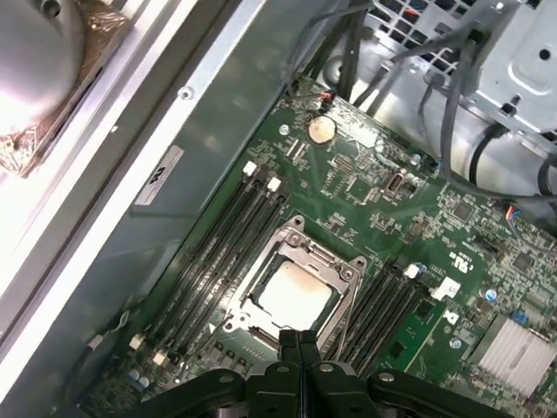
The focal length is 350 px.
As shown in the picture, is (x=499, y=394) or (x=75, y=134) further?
(x=75, y=134)

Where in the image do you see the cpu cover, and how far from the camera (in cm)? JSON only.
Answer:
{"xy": [326, 253], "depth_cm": 25.3}

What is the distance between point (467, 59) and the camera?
0.190 metres

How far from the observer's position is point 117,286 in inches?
7.67

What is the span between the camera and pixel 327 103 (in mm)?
250

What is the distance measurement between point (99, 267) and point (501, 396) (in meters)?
0.291

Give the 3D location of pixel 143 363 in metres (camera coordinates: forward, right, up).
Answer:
(0.258, -0.100, -0.113)

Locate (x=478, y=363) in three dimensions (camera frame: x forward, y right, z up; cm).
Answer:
(24.6, 14.6, -10.9)

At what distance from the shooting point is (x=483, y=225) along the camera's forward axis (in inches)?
10.16

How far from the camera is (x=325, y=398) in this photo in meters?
0.094

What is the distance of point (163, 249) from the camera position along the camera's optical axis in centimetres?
23.6

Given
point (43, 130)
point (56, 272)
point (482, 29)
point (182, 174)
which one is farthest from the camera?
point (43, 130)

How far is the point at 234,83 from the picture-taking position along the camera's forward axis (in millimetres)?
164

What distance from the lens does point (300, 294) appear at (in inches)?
9.84

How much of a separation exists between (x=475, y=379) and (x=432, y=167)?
0.528ft

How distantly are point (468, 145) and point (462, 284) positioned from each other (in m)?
0.108

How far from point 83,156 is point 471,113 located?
31.8cm

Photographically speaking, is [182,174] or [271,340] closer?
[182,174]
